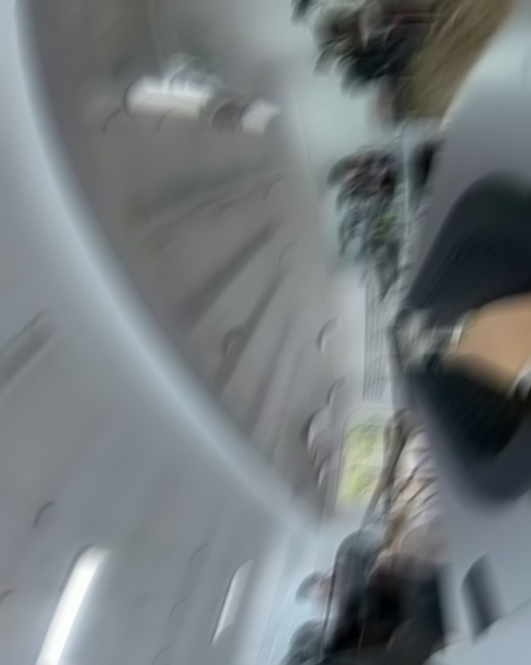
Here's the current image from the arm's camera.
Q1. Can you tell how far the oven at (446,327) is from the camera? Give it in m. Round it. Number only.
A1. 0.9

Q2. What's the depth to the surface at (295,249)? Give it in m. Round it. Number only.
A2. 6.9

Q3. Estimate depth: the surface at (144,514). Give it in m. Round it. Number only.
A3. 2.5

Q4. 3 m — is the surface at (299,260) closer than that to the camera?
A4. no

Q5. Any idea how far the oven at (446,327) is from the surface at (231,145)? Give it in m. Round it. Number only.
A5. 5.1

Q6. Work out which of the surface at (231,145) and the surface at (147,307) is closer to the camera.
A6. surface at (147,307)

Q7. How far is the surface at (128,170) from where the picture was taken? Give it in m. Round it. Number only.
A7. 2.2

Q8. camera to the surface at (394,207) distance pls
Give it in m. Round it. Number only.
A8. 2.4

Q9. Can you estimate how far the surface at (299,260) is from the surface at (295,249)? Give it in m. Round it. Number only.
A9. 0.4

